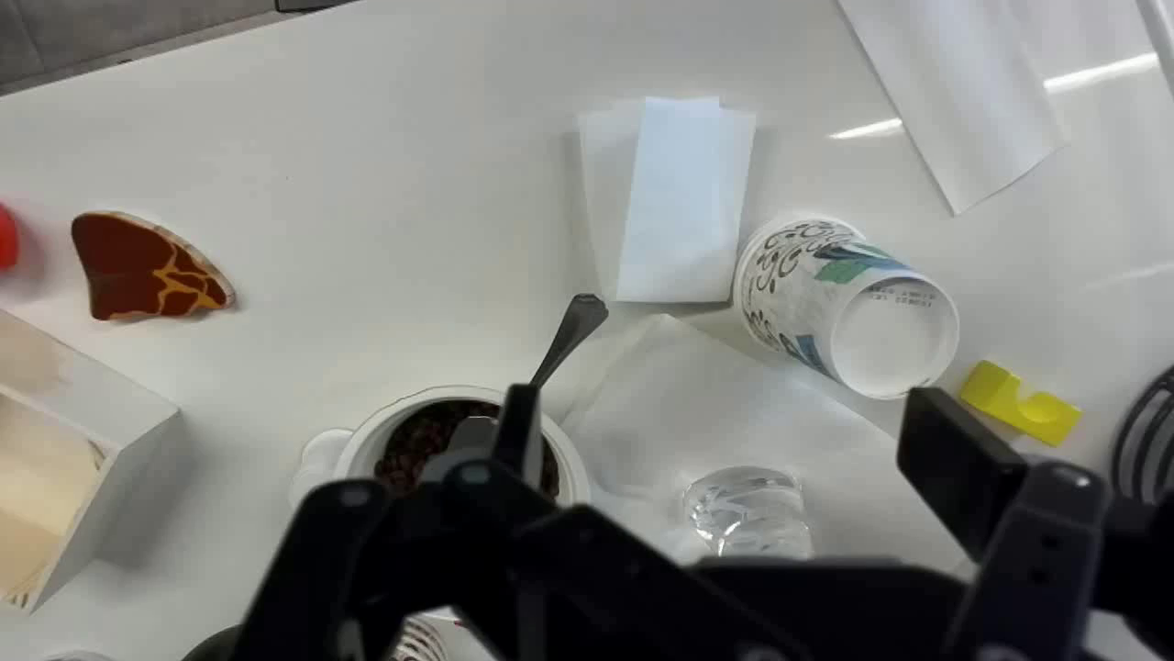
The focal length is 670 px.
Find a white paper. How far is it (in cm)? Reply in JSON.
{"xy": [964, 85], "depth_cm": 40.2}
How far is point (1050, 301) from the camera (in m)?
0.442
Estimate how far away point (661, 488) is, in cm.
45.5
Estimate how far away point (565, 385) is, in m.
0.439
